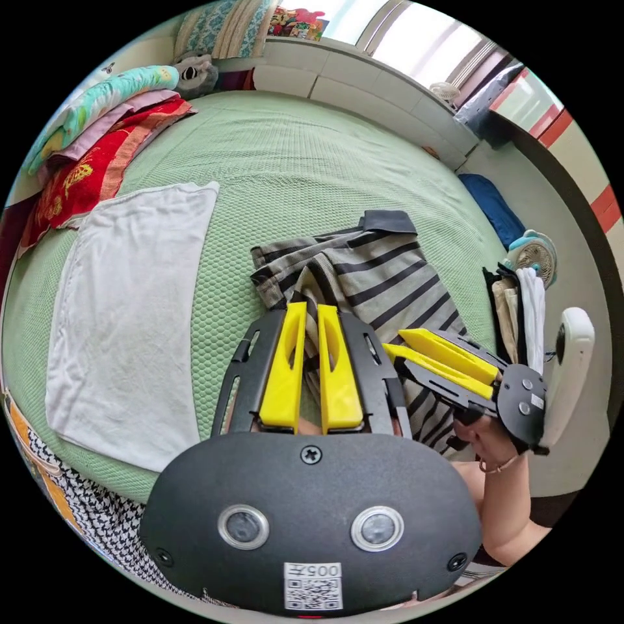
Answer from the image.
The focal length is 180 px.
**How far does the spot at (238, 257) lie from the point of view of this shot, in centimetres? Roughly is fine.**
I'd say 19 centimetres.

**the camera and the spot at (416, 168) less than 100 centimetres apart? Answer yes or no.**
Yes

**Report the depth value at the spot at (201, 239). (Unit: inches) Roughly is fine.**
Estimated at 7 inches.

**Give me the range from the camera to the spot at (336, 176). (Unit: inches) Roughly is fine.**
I'd estimate 12 inches.

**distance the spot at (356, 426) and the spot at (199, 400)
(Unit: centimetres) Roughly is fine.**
16 centimetres or so.

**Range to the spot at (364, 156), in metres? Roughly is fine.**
Its depth is about 0.40 metres.

